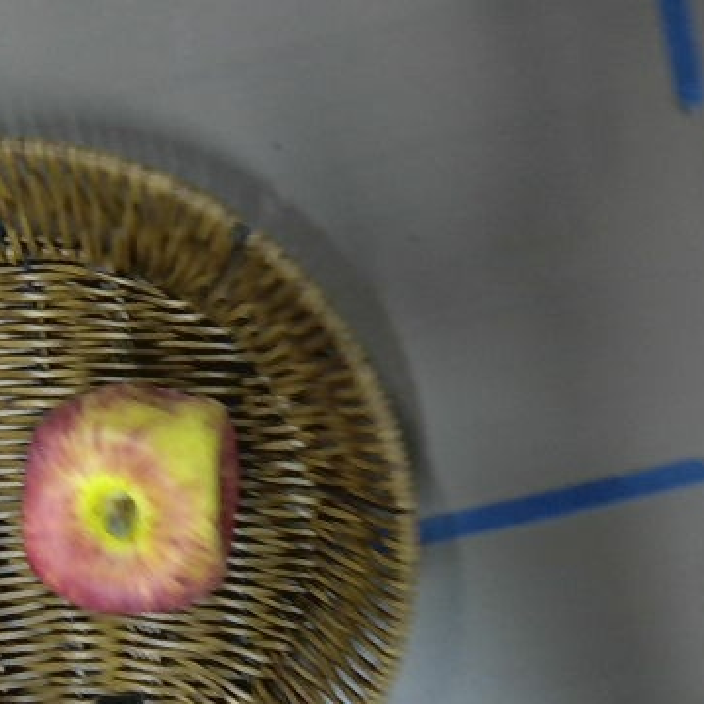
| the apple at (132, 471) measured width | 60 mm |
